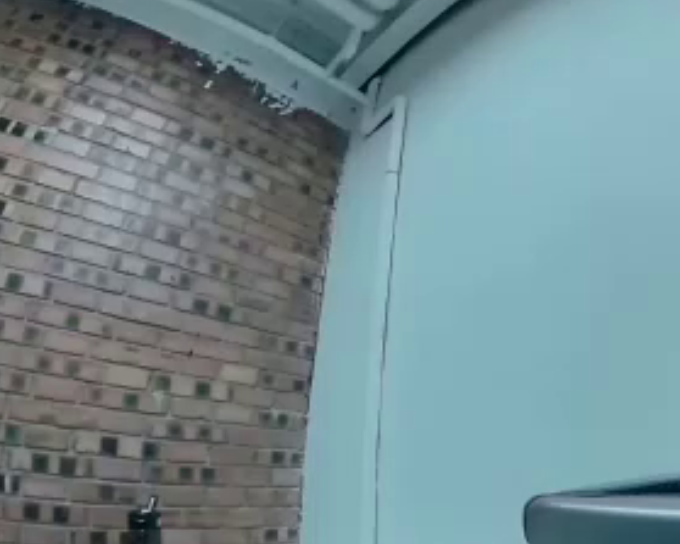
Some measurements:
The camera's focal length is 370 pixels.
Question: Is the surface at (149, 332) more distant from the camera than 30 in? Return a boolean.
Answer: True

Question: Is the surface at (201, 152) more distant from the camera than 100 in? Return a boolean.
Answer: False

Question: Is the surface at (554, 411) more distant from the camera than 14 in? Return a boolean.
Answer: True

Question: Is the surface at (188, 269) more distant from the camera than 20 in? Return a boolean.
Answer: True

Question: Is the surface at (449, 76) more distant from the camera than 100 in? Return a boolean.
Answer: False

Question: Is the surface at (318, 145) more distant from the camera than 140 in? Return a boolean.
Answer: False

